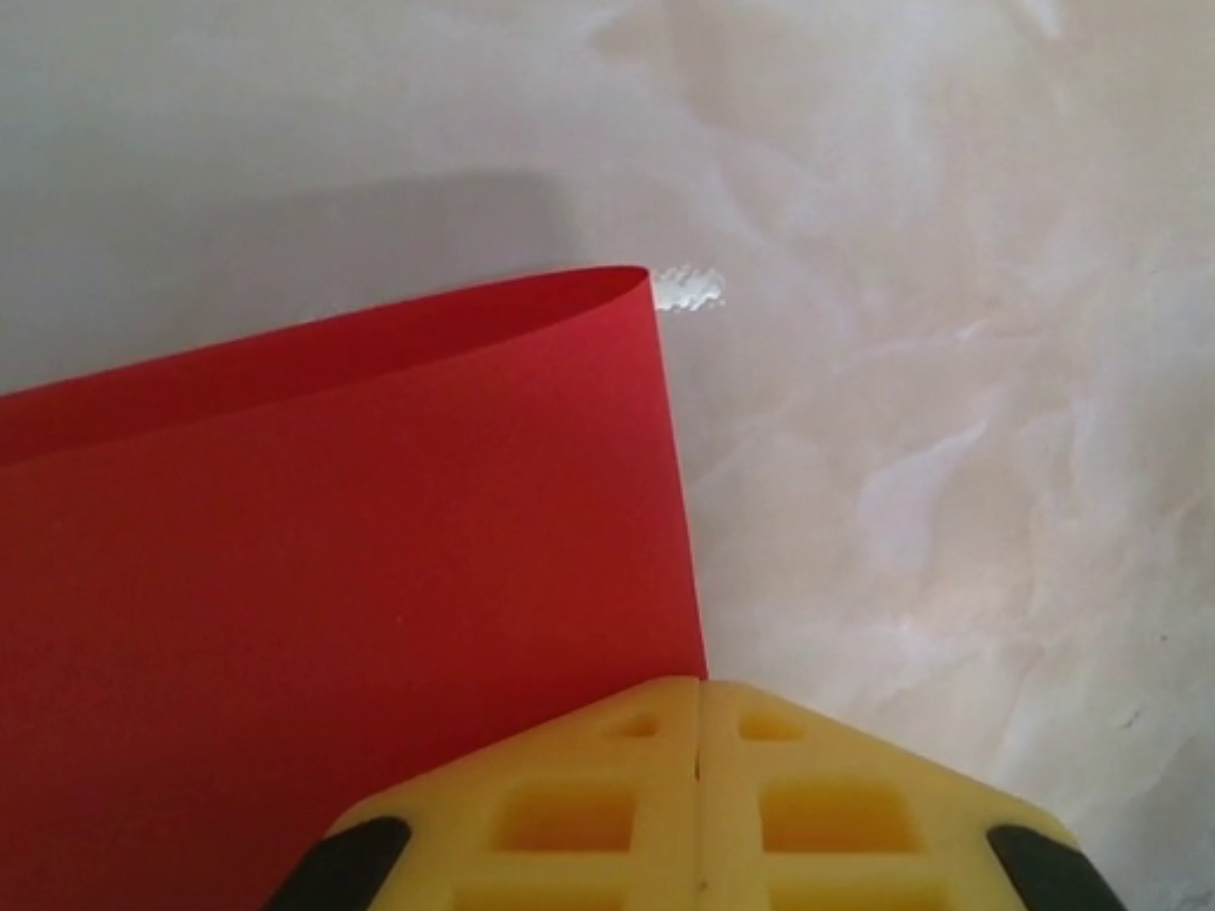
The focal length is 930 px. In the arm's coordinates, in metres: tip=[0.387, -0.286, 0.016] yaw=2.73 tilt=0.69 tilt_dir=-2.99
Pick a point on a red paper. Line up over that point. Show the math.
Red paper: pixel (281, 568)
Spot straight below the gripper: (689, 717)
Offset right in the picture ≈ -0.040 m
Offset up in the picture ≈ 0.023 m
Picture right, in the arm's axes = (cos(yaw), sin(yaw)) = (cos(2.73), sin(2.73)) = (-0.916, 0.400)
Picture up, in the arm's axes = (-sin(yaw), cos(yaw)) = (-0.400, -0.916)
Move = offset right × picture right + offset up × picture up = -0.040 × (-0.916, 0.400) + 0.023 × (-0.400, -0.916) = (0.027, -0.037) m
New position = tip + move = (0.387, -0.286) + (0.027, -0.037) = (0.414, -0.323) m
Length of the move = √(0.027² + (-0.037)²) = 0.046 m
Lined up before the move (within 0.02 m)? 0.046 ≥ 0.02, so no
